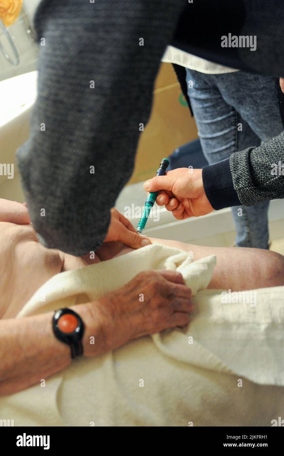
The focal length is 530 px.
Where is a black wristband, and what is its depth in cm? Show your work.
Location: (69, 329)
Edges: (60, 308), (79, 355)
Span in the image = sqrt((79 - 60)^2 + (355 - 308)^2) = 51 px
Real span: about 6.5 cm
Distance = focal length * real span / span in the image = 530 * 6.5 / 51 = 67.5 cm
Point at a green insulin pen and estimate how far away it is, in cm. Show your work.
Location: (151, 197)
Edges: (139, 233), (166, 158)
Span in the image = sqrt((166 - 139)^2 + (233 - 158)^2) = 80 px
Real span: about 14.6 cm
Distance = focal length * real span / span in the image = 530 * 14.6 / 80 = 96.7 cm
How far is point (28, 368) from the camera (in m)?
0.669
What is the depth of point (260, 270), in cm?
84.3
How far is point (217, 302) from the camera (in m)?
0.735
